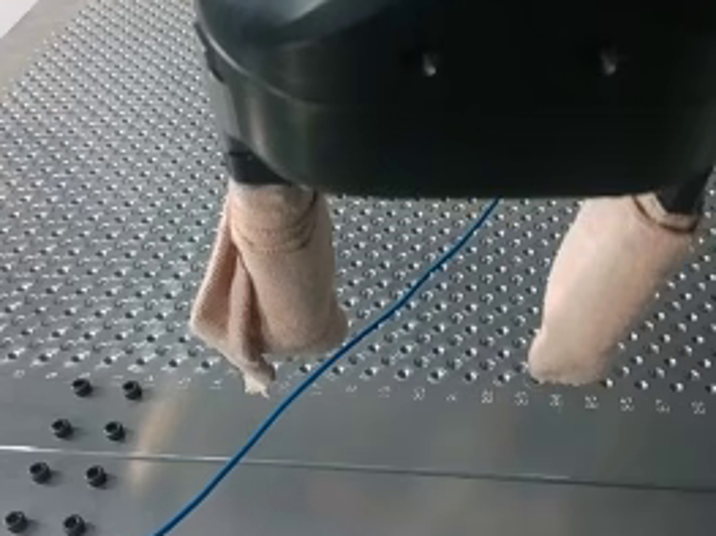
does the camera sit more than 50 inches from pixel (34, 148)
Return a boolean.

False

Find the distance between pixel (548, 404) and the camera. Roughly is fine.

0.47 metres

